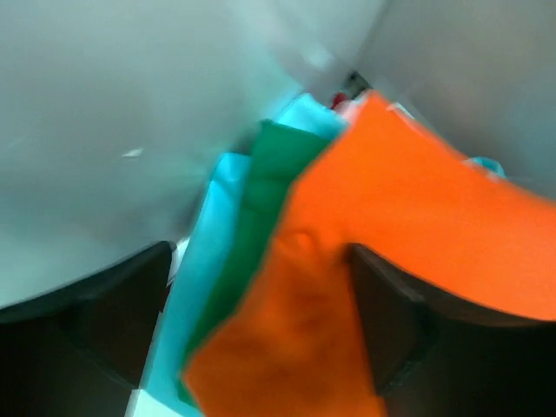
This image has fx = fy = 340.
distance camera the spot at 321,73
258 millimeters
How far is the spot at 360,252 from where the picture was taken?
133 millimeters
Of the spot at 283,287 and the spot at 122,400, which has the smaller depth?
The spot at 122,400
